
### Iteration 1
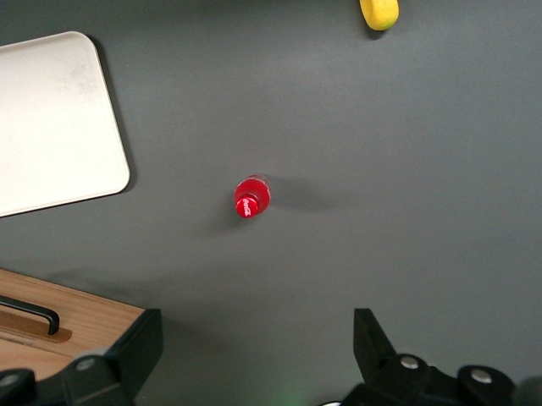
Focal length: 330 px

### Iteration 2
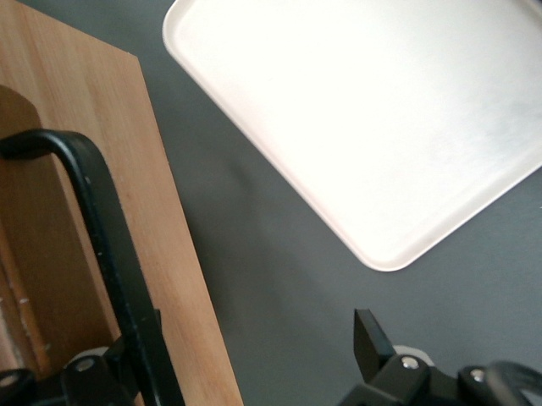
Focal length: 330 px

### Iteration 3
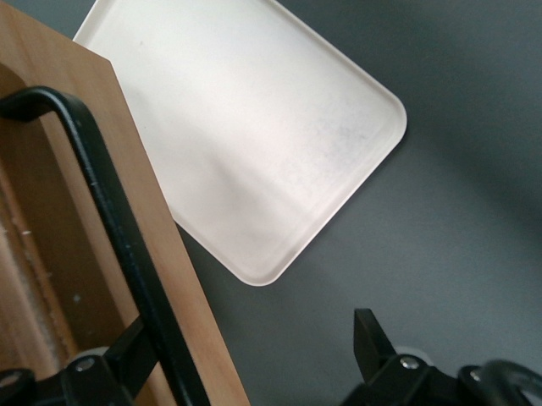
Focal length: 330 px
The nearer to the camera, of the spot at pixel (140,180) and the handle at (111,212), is the handle at (111,212).
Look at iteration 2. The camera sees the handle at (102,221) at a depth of 4 in.
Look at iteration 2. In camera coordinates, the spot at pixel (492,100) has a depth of 12 in.
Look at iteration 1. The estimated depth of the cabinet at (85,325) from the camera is 21 in.
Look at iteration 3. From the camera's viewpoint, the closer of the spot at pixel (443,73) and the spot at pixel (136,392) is the spot at pixel (136,392).
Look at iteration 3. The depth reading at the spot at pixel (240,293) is 16 in.
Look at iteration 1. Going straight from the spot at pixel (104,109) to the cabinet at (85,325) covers 14 in.
